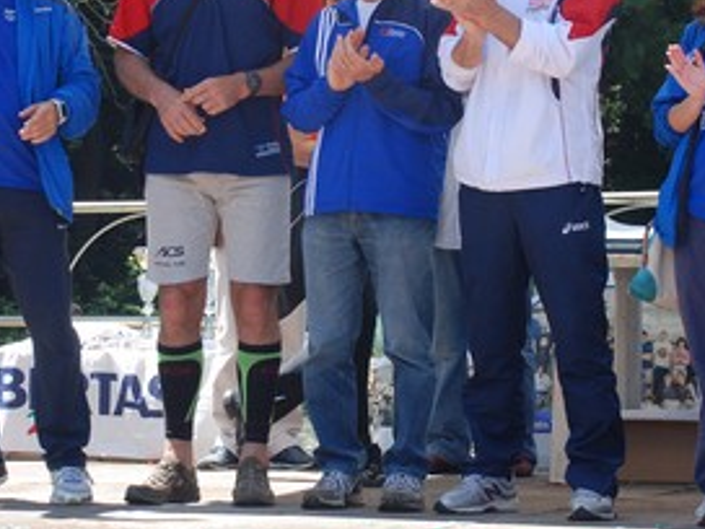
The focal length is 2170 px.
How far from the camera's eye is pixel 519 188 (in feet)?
19.1

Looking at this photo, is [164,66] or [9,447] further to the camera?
[9,447]

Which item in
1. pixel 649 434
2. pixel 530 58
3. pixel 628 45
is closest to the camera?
pixel 530 58

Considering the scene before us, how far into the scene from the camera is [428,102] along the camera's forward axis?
5996mm

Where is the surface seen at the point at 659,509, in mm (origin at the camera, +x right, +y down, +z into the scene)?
(858, 685, 6120)

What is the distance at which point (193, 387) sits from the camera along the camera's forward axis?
20.6 ft

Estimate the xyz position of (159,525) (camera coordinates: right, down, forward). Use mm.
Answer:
(-479, 646, 5376)

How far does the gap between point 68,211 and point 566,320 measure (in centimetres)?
146

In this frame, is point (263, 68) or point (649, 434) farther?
point (649, 434)

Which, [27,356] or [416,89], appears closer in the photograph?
[416,89]

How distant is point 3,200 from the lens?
20.1 feet

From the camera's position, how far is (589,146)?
5843mm

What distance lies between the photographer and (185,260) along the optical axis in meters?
6.25

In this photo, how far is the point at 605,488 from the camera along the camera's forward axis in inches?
226

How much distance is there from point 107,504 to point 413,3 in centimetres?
166

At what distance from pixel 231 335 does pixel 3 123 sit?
6.51 feet

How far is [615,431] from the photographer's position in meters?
5.82

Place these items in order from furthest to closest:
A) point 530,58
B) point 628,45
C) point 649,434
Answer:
point 628,45, point 649,434, point 530,58

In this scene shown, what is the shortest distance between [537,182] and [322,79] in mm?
670

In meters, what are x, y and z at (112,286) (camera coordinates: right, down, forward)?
(-3.21, 0.30, 28.93)

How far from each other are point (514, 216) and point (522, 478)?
1922 mm

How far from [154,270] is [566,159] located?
1.29 meters

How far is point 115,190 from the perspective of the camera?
32.0m
